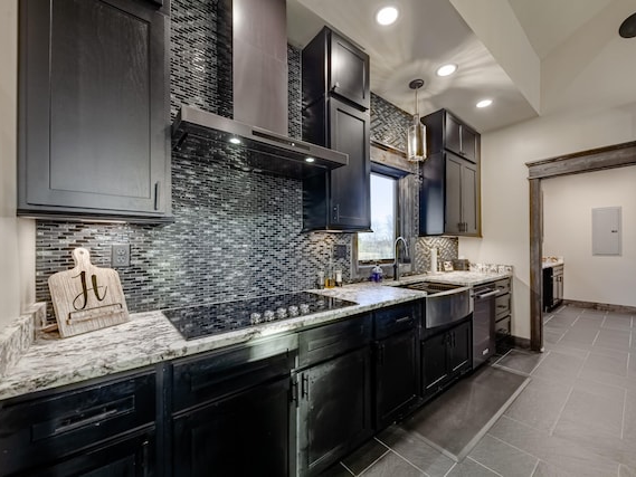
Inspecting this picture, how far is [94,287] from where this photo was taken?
49.3 inches

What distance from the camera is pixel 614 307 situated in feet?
16.1

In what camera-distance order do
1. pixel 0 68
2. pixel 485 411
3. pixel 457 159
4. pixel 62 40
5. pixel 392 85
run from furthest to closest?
pixel 457 159
pixel 392 85
pixel 485 411
pixel 62 40
pixel 0 68

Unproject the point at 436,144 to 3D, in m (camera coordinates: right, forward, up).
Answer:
(1.41, 3.16, 1.11)

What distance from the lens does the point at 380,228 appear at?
2976mm

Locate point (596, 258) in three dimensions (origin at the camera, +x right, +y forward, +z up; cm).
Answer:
(544, 512, -40)

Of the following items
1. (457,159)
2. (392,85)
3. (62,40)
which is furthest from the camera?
(457,159)

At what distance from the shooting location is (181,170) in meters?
1.61

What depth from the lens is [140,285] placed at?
1.48 m

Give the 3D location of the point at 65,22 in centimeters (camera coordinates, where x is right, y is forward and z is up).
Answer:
(-99, 108, 85)

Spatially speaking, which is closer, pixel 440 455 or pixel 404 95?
pixel 440 455

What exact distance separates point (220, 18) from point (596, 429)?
12.4ft

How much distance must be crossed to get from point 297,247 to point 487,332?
236 cm

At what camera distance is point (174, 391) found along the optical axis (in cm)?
102

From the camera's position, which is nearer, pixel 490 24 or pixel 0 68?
pixel 0 68

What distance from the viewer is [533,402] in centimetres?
221

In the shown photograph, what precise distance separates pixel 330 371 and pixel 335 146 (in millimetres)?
1511

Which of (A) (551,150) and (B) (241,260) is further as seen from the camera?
(A) (551,150)

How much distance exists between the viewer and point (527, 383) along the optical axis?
251 centimetres

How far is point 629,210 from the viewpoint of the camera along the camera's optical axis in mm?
4719

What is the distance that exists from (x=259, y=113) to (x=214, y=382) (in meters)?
1.40

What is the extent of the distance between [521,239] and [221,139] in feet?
12.2

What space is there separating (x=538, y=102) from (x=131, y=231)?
171 inches
